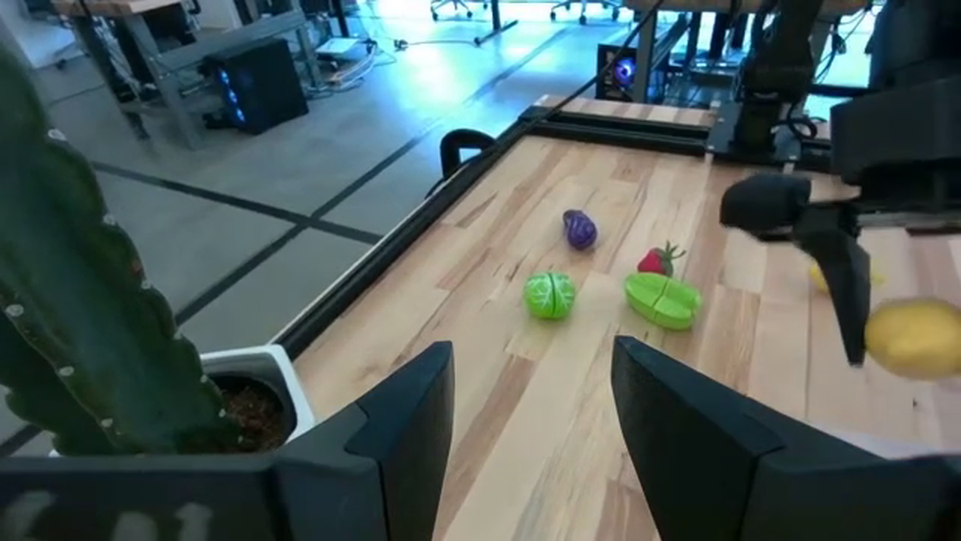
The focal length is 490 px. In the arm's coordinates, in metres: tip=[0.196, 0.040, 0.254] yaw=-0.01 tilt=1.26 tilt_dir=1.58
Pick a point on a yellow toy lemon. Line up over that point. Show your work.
Yellow toy lemon: pixel (912, 331)
Going straight down, the gripper lands: below the picture
Gap right in the picture ≈ 0.201 m
Gap up in the picture ≈ 0.100 m
Picture right, in the arm's axes = (cos(yaw), sin(yaw)) = (cos(-0.01), sin(-0.01)) = (1.000, -0.010)
Picture up, in the arm's axes = (-sin(yaw), cos(yaw)) = (0.010, 1.000)
Move = gap right * picture right + gap up * picture up = 0.201 * (1.000, -0.010) + 0.100 * (0.010, 1.000) = (0.202, 0.098) m
Goal = tip + move = (0.196, 0.040) + (0.202, 0.098) = (0.398, 0.138) m
Distance to move = sqrt(0.202^2 + 0.098^2) = 0.225 m
Lined up before the move (within 0.02 m)? 0.225 >= 0.02, so no
